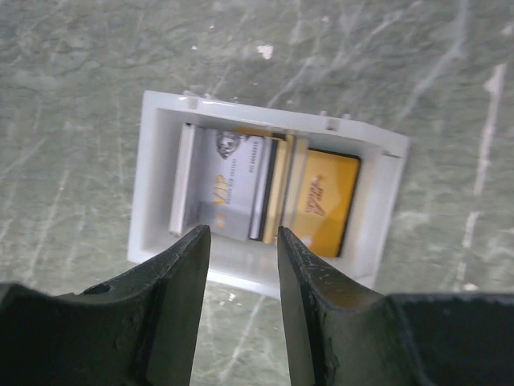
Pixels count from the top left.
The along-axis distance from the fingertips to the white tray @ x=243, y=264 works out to 0.9 inches.
